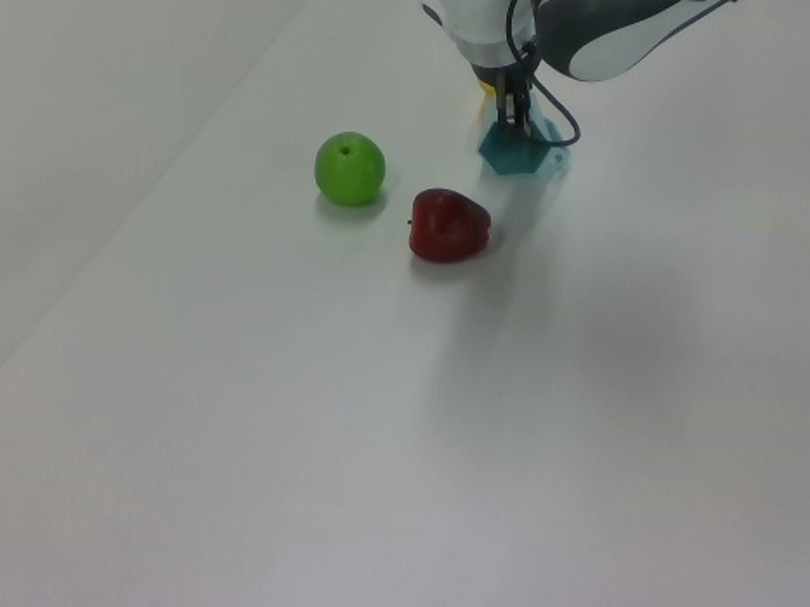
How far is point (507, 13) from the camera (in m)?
0.957
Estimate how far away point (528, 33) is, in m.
1.003
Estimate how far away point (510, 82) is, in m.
1.073
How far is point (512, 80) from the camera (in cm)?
107.1
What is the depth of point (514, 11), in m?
0.965
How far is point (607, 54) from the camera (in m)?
0.873
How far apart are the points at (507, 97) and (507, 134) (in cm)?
4.2
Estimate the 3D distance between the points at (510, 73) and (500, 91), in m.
0.036
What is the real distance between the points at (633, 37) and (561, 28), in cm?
5.9
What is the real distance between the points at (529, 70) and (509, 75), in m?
0.024
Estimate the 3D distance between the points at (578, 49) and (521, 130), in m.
0.240
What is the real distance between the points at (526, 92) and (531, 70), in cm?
5.1
